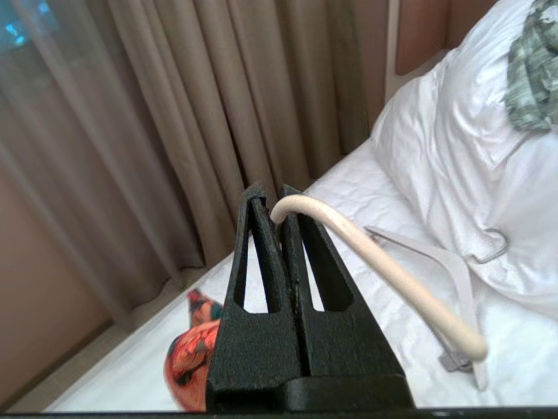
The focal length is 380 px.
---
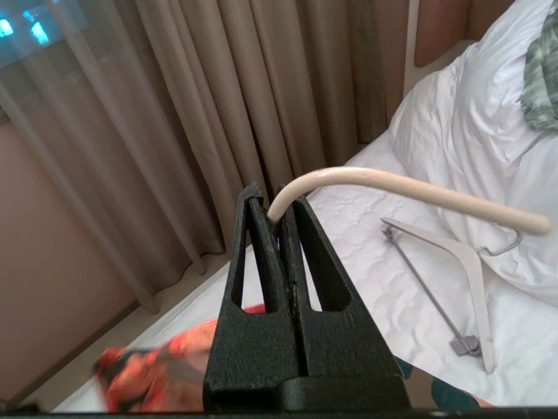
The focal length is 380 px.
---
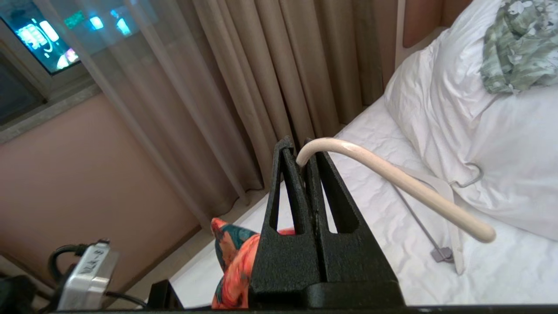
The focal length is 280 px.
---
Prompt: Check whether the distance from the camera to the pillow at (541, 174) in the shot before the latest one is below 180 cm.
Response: Yes

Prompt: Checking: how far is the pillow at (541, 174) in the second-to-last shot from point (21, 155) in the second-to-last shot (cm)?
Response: 153 cm

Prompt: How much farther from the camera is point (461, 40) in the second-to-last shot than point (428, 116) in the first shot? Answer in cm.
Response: 43 cm

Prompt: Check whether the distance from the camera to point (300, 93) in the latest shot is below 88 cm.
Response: No

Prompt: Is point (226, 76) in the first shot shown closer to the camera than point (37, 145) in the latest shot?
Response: No

